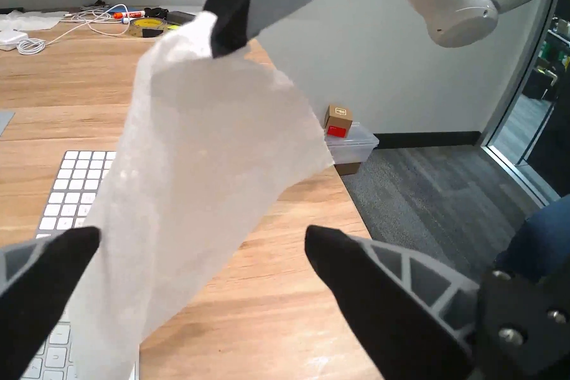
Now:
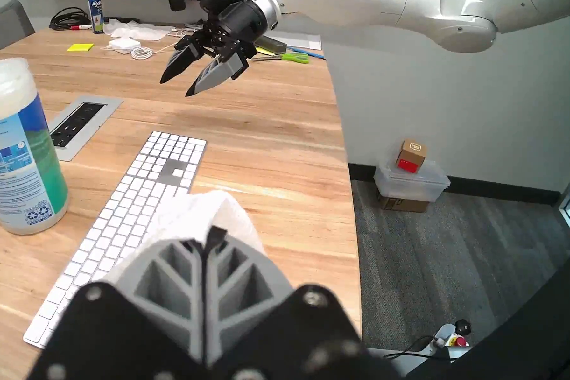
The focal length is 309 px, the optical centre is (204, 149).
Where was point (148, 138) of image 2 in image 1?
[61, 164]
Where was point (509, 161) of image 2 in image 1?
[428, 111]
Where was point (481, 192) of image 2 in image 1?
[404, 144]
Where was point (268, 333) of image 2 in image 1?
on the gripper
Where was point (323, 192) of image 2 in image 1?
[314, 194]
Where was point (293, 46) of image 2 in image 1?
hidden
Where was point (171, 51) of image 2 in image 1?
[69, 40]
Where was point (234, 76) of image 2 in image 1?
hidden
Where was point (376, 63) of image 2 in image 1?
[295, 32]
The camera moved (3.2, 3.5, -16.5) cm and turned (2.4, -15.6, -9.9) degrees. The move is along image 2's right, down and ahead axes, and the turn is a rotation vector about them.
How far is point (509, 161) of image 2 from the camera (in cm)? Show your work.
Match in image 1: (428, 111)
Lens distortion: too large to triangulate
Depth ≈ 139.8 cm
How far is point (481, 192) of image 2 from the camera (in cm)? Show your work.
Match in image 1: (404, 144)
Lens distortion: too large to triangulate
Depth ≈ 153.3 cm
